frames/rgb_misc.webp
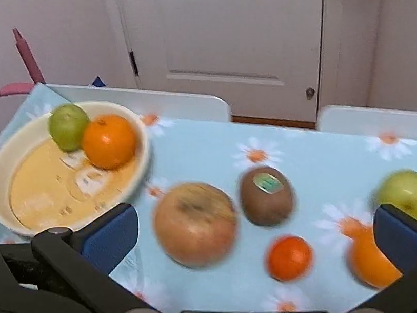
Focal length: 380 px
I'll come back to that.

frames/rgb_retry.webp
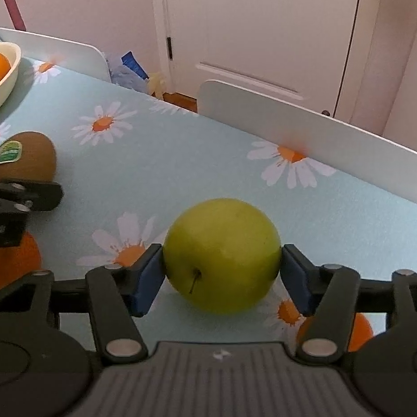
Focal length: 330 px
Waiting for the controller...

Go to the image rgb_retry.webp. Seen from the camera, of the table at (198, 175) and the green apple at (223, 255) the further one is the table.
